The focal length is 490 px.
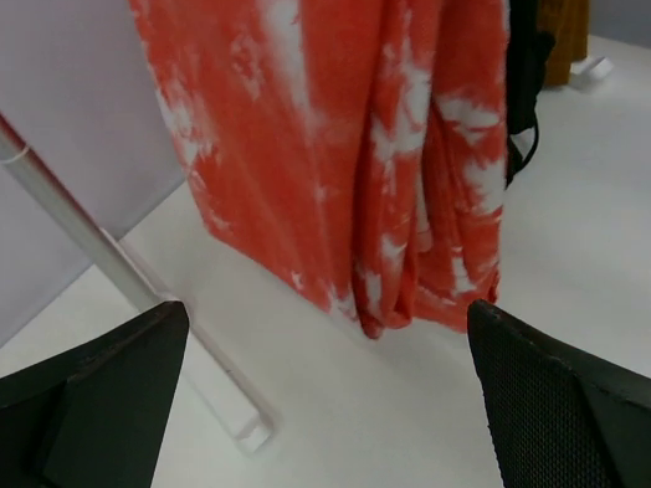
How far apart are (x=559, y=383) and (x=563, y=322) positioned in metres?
0.362

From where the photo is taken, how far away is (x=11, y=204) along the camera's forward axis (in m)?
0.537

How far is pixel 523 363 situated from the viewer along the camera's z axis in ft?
0.349

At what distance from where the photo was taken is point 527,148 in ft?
1.697

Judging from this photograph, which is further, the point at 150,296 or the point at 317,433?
the point at 150,296

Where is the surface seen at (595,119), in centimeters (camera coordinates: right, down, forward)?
(28.7, -13.2, 51.7)

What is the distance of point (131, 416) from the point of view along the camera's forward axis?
108 millimetres

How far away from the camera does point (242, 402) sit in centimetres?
43.6

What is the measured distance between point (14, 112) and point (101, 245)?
8.24 inches

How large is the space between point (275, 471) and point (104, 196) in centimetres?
40.3

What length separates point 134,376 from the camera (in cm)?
11.1

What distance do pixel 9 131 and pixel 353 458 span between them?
1.168ft

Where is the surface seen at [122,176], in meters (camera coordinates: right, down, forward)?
(-0.260, -0.086, 0.617)

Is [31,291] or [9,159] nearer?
[9,159]

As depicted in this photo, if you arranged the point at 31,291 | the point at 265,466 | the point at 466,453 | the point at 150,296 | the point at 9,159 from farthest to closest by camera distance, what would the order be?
the point at 31,291, the point at 150,296, the point at 265,466, the point at 466,453, the point at 9,159

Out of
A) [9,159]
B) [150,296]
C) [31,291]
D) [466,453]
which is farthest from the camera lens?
[31,291]

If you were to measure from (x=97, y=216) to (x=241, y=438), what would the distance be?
364 mm

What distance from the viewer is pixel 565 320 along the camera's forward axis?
0.412m

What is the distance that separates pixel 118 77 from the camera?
0.555 m

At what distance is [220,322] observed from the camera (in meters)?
0.512

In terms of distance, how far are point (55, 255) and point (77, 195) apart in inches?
3.28

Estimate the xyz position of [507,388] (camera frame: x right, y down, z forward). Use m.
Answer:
(0.044, 0.035, 0.116)

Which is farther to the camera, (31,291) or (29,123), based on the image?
(31,291)
